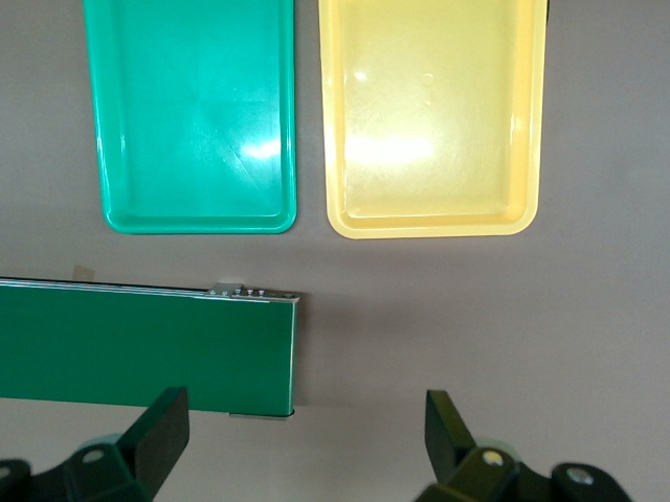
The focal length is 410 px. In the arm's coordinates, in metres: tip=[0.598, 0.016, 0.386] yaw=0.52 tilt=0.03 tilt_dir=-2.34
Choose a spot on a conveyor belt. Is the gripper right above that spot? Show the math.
Conveyor belt: pixel (140, 344)
Where the gripper would land: (335, 261)
Offset right in the picture ≈ -0.241 m
Offset up in the picture ≈ -0.095 m
Picture right, in the arm's axes = (cos(yaw), sin(yaw)) = (cos(0.52), sin(0.52)) = (0.868, 0.497)
Picture up, in the arm's axes = (-sin(yaw), cos(yaw)) = (-0.497, 0.868)
Move = offset right · picture right + offset up · picture up = -0.241 · (0.868, 0.497) + (-0.095) · (-0.497, 0.868) = (-0.162, -0.202) m
Goal = tip + move = (0.598, 0.016) + (-0.162, -0.202) = (0.436, -0.186) m
Length of the move = √((-0.162)² + (-0.202)²) = 0.259 m
Lined up (within 0.02 m)? 0.259 ≥ 0.02, so no
